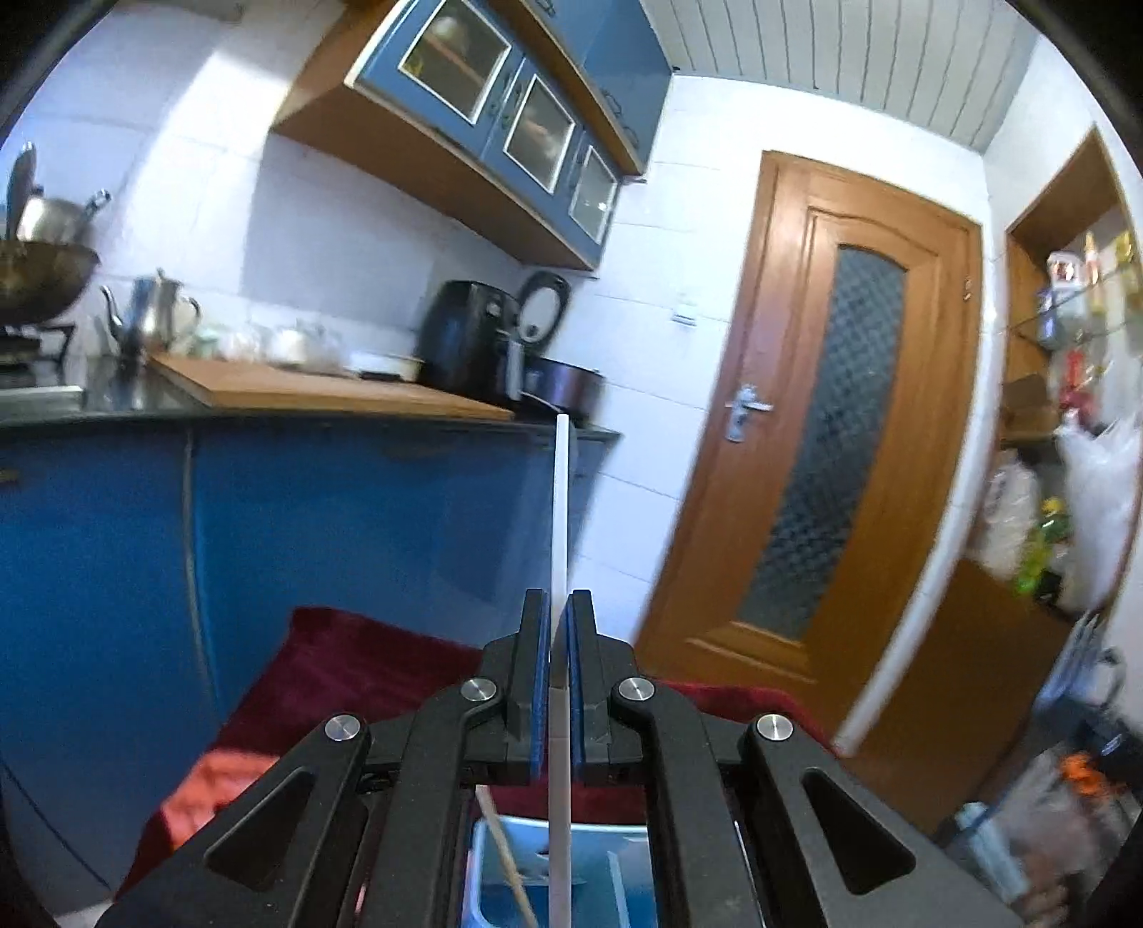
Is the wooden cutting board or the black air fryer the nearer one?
The wooden cutting board.
